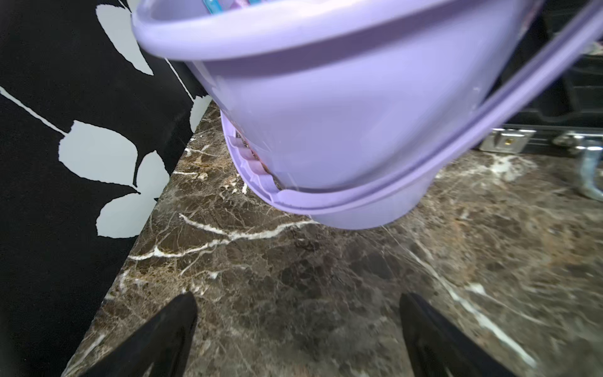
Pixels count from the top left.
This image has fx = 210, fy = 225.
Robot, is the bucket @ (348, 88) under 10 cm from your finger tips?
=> Yes.
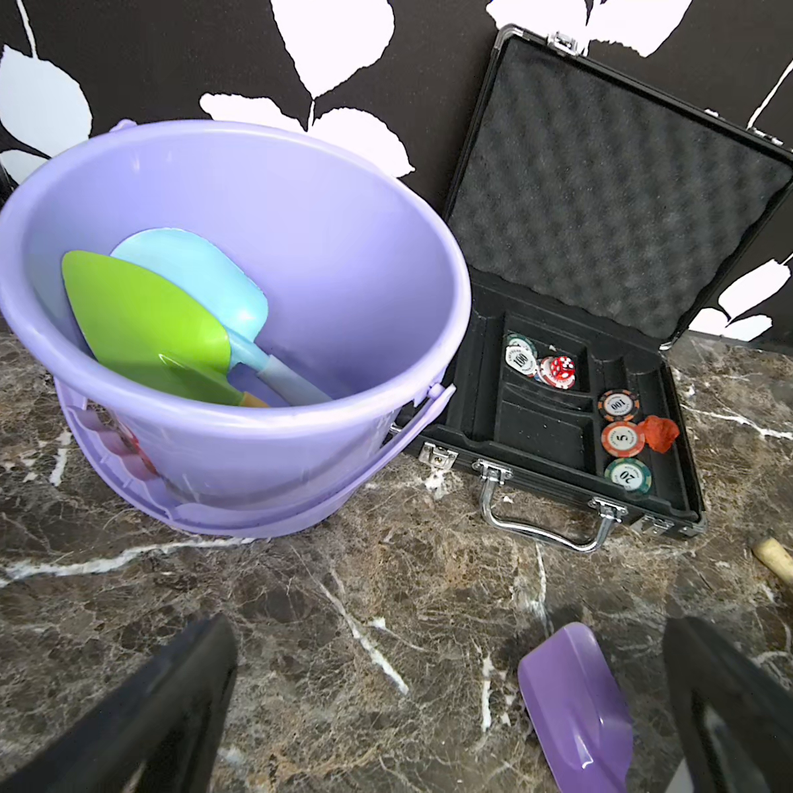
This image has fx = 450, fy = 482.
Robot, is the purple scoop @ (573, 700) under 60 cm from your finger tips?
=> Yes.
